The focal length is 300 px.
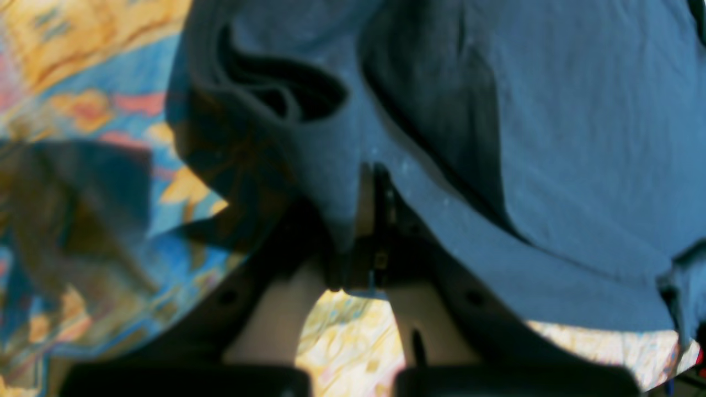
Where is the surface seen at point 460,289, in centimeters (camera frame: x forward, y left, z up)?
(6.6, -2.3, -1.9)

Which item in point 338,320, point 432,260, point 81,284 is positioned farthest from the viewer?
point 338,320

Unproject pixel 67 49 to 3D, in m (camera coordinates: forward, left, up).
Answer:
(0.086, 0.085, 0.045)

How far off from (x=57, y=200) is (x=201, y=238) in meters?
0.042

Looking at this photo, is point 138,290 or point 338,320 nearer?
point 138,290

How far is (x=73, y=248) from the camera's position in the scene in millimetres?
94

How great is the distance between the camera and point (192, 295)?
0.111 meters

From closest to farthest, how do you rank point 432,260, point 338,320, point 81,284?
point 432,260 < point 81,284 < point 338,320

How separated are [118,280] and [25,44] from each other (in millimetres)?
74

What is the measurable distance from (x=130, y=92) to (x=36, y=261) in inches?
2.34

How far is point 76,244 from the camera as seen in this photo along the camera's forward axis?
94 millimetres

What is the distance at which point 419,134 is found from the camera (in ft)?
0.459

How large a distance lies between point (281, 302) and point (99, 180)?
74 mm

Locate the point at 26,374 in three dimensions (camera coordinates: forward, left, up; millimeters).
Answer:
(93, 106, -56)

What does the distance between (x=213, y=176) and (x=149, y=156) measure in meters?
0.020

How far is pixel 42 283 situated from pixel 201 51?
0.089 metres

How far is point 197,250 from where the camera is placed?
11.0 cm

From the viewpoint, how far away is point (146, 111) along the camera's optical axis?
0.097 metres

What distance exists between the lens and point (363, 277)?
10.1 cm

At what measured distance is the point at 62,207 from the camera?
0.299ft

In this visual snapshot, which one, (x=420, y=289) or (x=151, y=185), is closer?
(x=420, y=289)

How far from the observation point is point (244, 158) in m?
0.112
